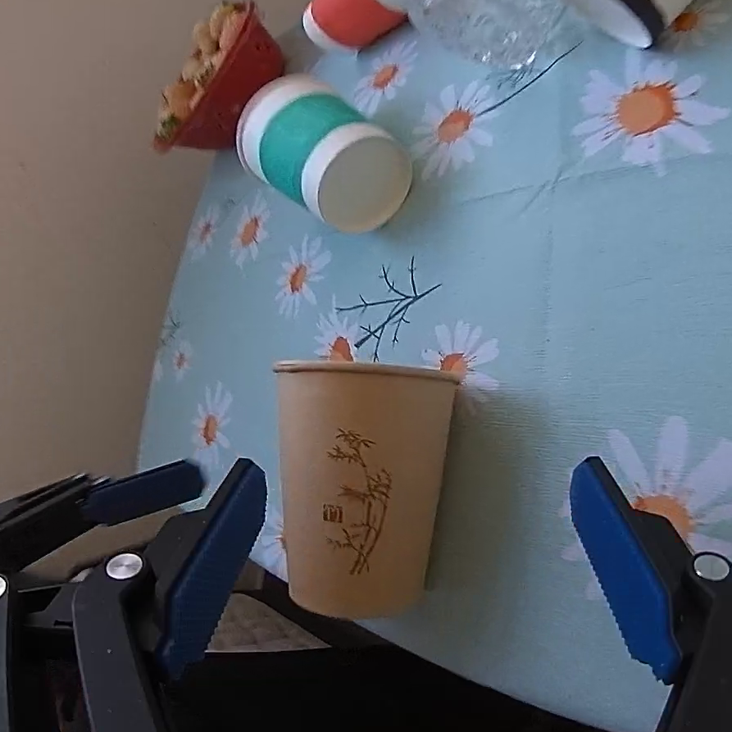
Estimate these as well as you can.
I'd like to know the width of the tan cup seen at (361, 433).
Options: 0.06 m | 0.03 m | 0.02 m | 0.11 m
0.06 m
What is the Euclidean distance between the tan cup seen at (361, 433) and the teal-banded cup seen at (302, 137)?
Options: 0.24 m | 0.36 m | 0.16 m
0.16 m
